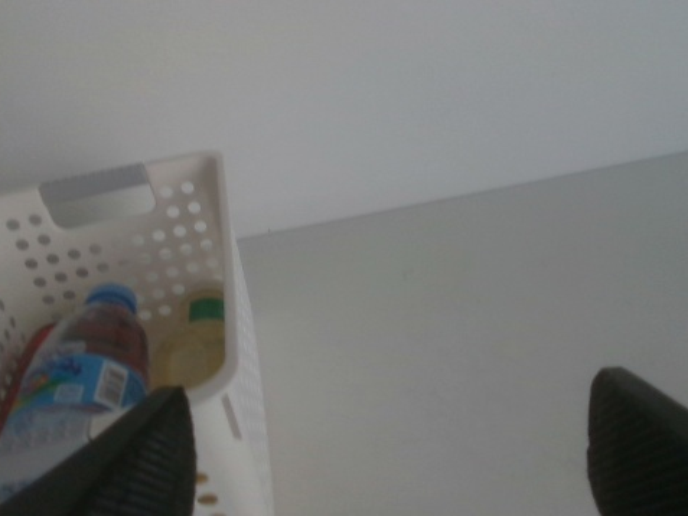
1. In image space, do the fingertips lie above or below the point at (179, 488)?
The fingertips appear above the point at (179, 488) in the frame.
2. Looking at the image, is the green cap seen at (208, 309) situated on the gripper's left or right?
Left!
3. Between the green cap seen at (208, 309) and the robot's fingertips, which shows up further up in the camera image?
In the camera image, the green cap seen at (208, 309) appears further up.
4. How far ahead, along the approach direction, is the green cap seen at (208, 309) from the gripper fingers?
About 0.311 metres, forward only.
